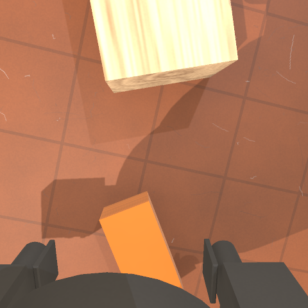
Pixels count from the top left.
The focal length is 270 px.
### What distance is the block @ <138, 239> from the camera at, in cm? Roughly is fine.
12 cm

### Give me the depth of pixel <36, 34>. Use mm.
124 mm

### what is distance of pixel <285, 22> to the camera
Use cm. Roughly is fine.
13 cm

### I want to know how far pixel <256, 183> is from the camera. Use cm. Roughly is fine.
14 cm

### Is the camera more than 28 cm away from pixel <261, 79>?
No

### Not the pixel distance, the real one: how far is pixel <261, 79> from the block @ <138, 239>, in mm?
96 mm

